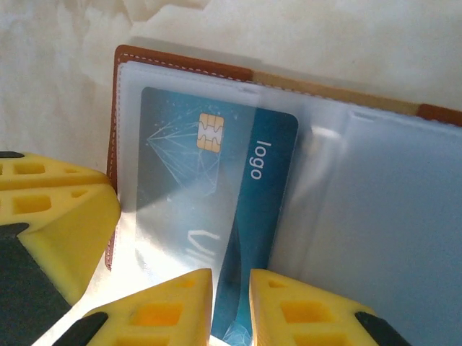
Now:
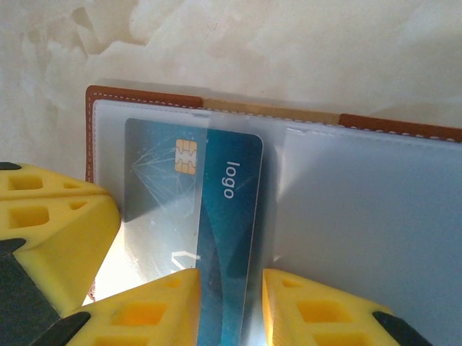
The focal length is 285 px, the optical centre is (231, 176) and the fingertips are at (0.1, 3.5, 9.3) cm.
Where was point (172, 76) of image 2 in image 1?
[235, 45]
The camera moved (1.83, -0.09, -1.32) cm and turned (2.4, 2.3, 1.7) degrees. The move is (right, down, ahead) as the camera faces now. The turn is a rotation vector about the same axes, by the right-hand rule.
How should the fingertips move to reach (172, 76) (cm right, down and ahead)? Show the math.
Match in image 1: (235, 45)
Lens distortion: small
With the camera's turn undone = (235, 45) rotated by (-2.4, -2.3, -1.7) degrees = (220, 59)
Disparity in x = 220 - 172 = 48 px
Pixels from centre = 220 - 231 = -11 px
Depth = (focal length × move right - pixels from centre × move ahead) / disparity = (285 × 1.83 - (-11) × (-1.32)) / 48 = (521.55 - 14.52) / 48 = 507.03 / 48 = 10.6 cm
Right of the camera = (x - centre x) × depth / focal length = (172 - 231) × 10.6 / 285 = -2.2 cm
Down from the camera = (y - centre y) × depth / focal length = (76 - 176) × 10.6 / 285 = -3.7 cm
From the fingertips = (right, down, depth) - fingertips = (-2.2, -3.7, 10.6) - (0.1, 3.5, 9.3) = (-2.3, -7.2, 1.3) cm
Between the fingers? no
